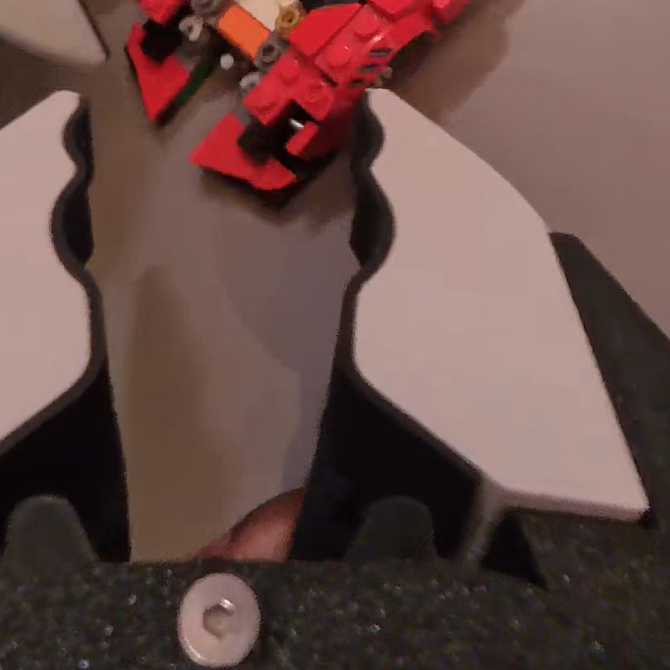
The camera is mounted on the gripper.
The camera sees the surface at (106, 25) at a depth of 6.8 inches.
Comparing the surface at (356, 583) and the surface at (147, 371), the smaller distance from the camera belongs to the surface at (356, 583).
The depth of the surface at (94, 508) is 6.6 inches.
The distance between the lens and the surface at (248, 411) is 6.4 inches.
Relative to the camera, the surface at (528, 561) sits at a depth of 2.7 inches.
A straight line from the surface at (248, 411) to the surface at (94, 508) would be 1.7 inches long.
